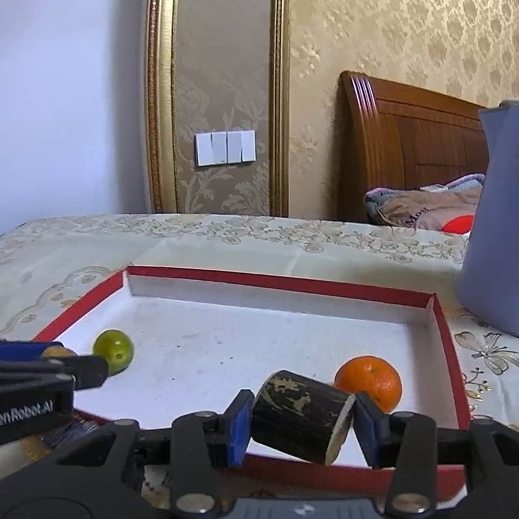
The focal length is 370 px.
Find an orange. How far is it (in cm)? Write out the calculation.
Location: (372, 375)
Edges: (343, 364), (401, 395)
Size in pixels = √((401 - 343)² + (395 - 364)²) = 66 px
Real size ≈ 4.3 cm
Depth = focal length · real size / size in pixels = 370 · 4.3 / 66 = 24.1 cm
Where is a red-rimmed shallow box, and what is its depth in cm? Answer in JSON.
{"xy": [208, 332], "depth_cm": 32.0}
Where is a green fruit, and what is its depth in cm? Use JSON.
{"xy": [115, 346], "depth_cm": 25.7}
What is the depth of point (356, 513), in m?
0.055
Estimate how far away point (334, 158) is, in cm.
119.3
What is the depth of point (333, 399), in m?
0.126
